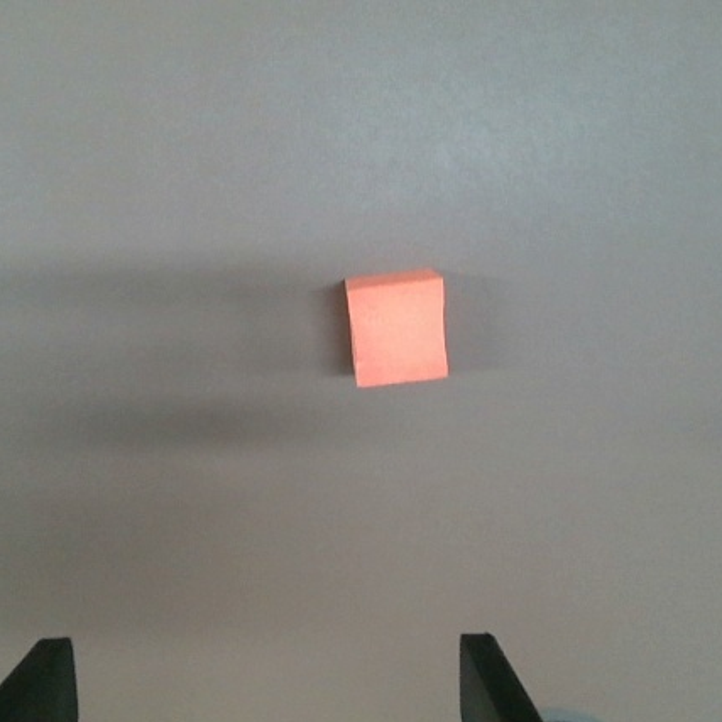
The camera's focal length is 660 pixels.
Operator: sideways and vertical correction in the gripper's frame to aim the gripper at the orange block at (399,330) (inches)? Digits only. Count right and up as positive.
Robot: (2.7, 3.1)
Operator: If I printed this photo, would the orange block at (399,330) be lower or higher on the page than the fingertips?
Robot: higher
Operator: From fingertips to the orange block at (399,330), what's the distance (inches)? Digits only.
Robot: 10.7
